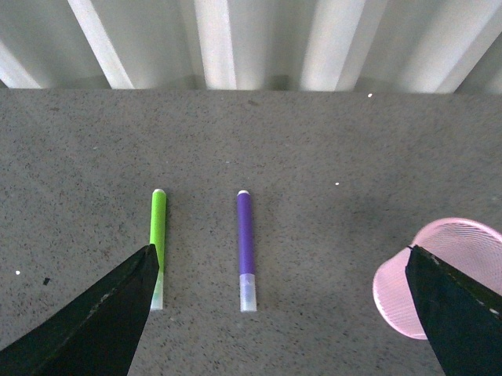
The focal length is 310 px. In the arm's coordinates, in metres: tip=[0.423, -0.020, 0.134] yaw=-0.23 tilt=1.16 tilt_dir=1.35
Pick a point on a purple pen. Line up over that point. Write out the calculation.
Purple pen: pixel (246, 262)
Going straight down, the gripper lands at: (259, 362)
Error right in the image ≈ -0.013 m
Error up in the image ≈ 0.089 m
Image right, in the arm's axes = (cos(yaw), sin(yaw)) = (cos(-0.23), sin(-0.23)) = (0.974, -0.228)
Image up, in the arm's axes = (-sin(yaw), cos(yaw)) = (0.228, 0.974)
Move = error right × image right + error up × image up = -0.013 × (0.974, -0.228) + 0.089 × (0.228, 0.974) = (0.008, 0.090) m
Target = tip + move = (0.423, -0.020) + (0.008, 0.090) = (0.431, 0.070) m
Length of the move = √(0.008² + 0.090²) = 0.090 m
Lined up to begin with (within 0.02 m)? 0.090 ≥ 0.02, so no
